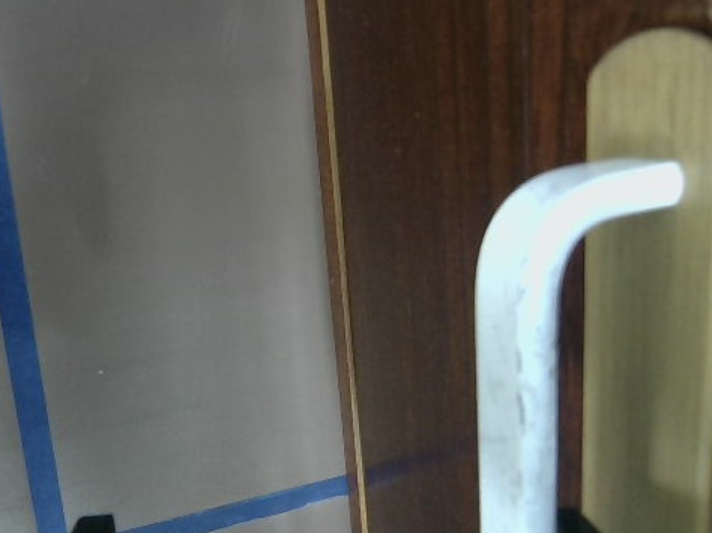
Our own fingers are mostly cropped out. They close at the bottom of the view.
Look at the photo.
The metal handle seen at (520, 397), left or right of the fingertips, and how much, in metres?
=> Best guess: 0.029 metres to the right.
